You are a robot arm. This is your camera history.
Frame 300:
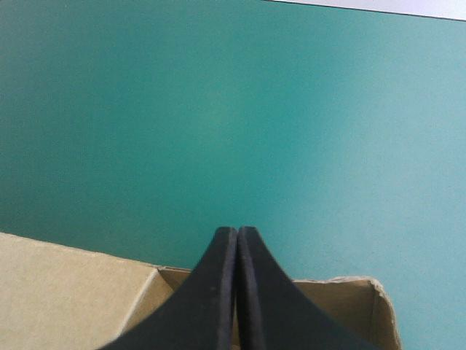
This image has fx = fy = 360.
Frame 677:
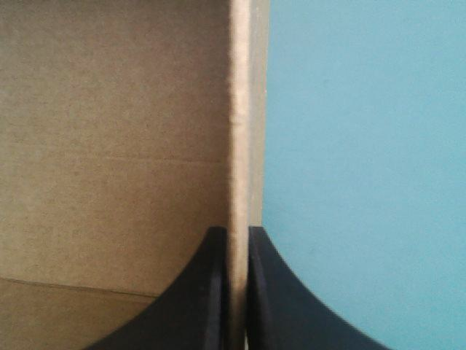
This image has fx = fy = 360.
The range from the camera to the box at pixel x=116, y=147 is 191 mm.
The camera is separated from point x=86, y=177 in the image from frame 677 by 193 mm.
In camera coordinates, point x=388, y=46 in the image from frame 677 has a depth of 313 mm.
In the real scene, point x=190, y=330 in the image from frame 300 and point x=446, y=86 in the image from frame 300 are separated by 382 mm, point to point.
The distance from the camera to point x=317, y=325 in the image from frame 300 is 67 mm.
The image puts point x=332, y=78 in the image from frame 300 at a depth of 404 mm.
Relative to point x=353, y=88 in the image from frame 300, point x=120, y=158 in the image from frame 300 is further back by 59 mm.
